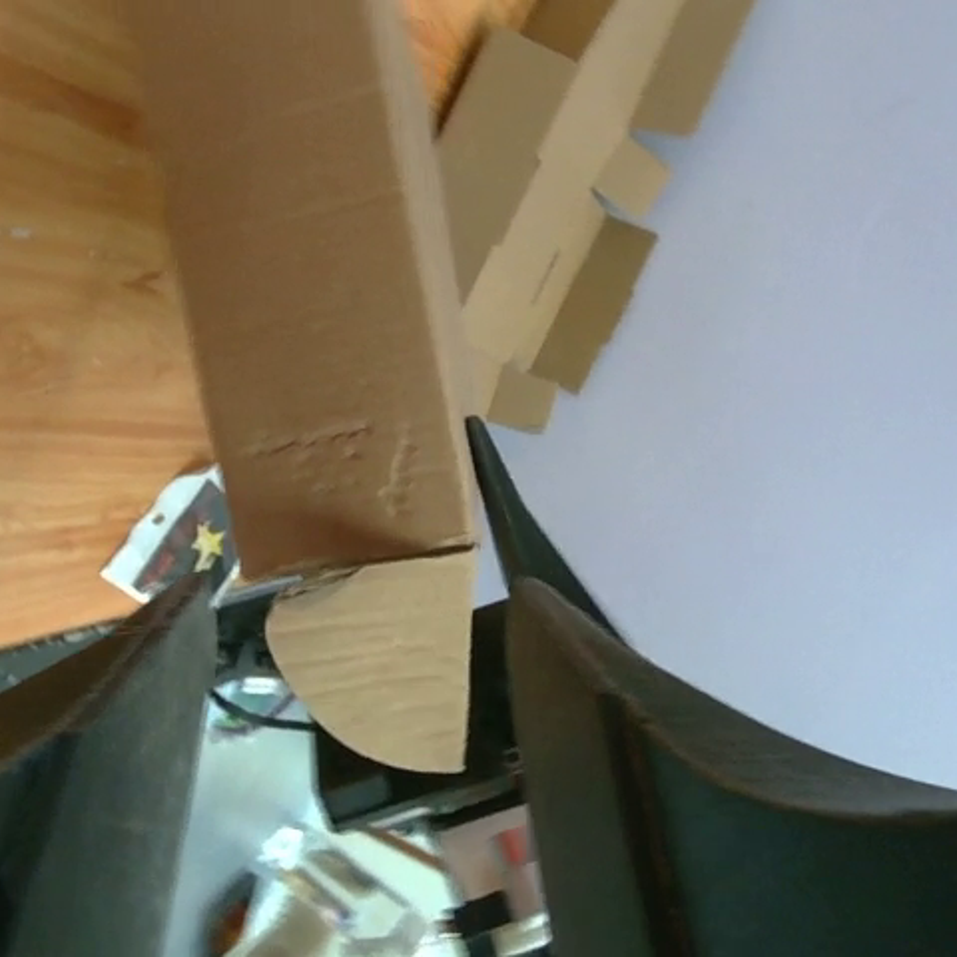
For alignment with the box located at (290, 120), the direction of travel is left.
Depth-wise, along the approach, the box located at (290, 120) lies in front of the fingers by one hundred two millimetres.
